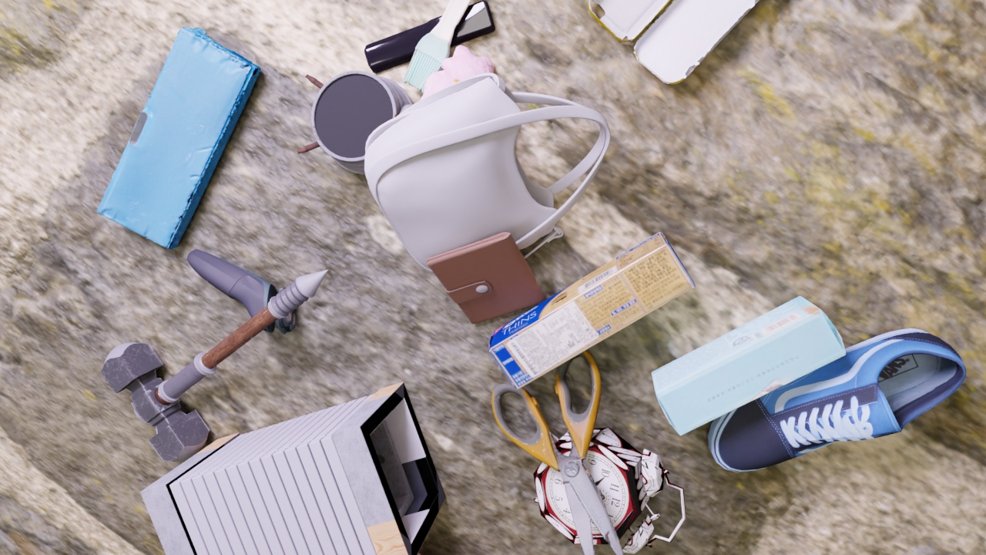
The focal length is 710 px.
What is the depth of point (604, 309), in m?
0.684
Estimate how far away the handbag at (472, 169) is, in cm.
68.2
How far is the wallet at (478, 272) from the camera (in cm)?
70.8
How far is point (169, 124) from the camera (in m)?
0.743
